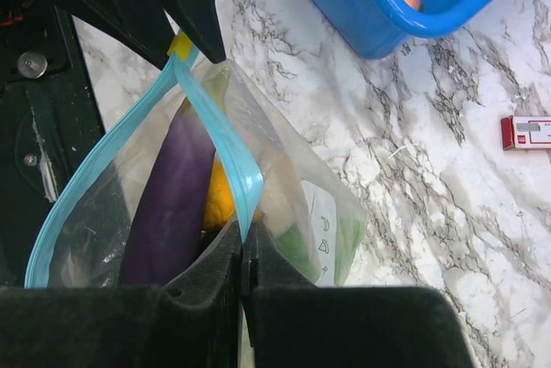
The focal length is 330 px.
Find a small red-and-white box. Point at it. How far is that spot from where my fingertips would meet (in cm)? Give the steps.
Where the fingertips would meet: pixel (248, 227), depth ~ 14.9 cm
Small red-and-white box: pixel (529, 132), depth ~ 37.1 cm
Ahead = object depth - fingertip depth = 37.1 - 14.9 = 22.2 cm
Right of the fingertips ~ 30.8 cm
Down from the fingertips ~ -7.9 cm
Distance = sqrt(ahead**2 + right**2 + down**2) = sqrt(22.2**2 + 30.8**2 + (-7.9)**2) = 38.8 cm
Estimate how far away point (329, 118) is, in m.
0.37
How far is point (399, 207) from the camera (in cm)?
36.7
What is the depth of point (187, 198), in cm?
20.3
